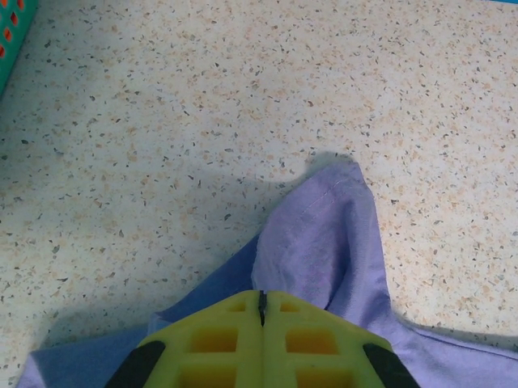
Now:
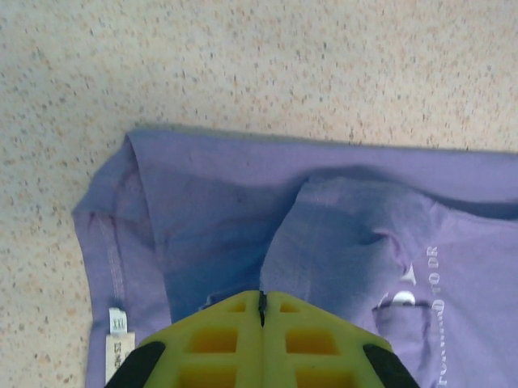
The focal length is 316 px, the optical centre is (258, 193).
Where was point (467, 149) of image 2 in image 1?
out of view
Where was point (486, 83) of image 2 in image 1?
out of view
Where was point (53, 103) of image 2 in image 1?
out of view
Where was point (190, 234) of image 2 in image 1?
out of view
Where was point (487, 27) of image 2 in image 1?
out of view
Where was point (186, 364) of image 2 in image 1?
on the gripper
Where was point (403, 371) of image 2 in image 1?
on the gripper
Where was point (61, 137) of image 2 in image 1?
out of view
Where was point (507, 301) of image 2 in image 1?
out of view
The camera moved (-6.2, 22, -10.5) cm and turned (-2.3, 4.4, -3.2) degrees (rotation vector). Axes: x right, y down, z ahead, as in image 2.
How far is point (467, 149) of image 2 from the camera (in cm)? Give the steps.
In image 1: out of view, so can't triangulate
Depth by eye ~ 27.9 cm
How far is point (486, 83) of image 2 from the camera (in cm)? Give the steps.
In image 1: out of view, so can't triangulate
Depth by eye ~ 29.8 cm
